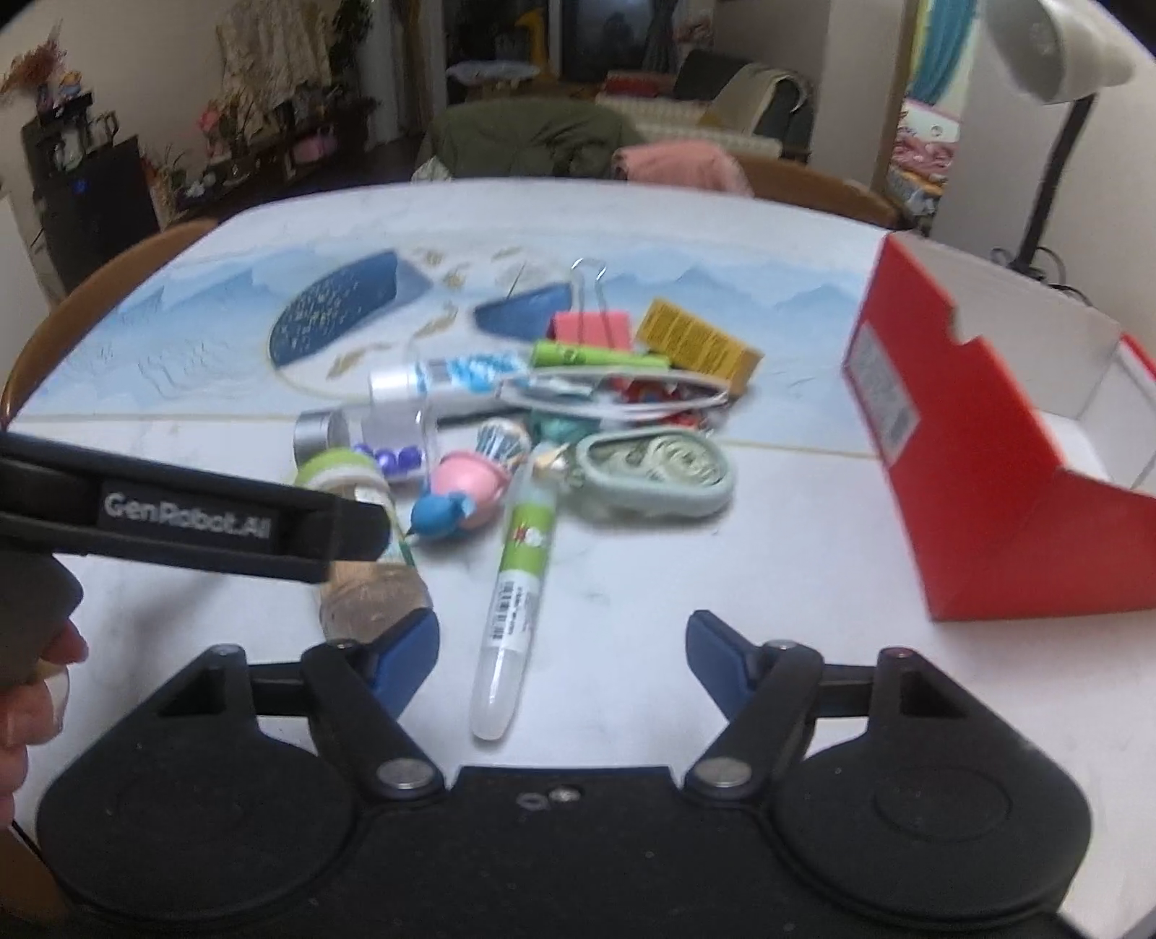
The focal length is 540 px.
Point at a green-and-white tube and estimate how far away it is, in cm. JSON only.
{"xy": [517, 599], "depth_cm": 21.2}
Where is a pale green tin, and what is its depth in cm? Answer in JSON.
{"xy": [649, 469], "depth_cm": 25.4}
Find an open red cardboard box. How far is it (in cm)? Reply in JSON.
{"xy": [976, 448], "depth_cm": 19.2}
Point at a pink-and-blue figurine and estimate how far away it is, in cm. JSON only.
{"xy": [462, 499], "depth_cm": 22.8}
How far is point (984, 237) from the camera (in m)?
0.764
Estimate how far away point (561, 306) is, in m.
0.394
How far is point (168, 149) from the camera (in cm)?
189.1
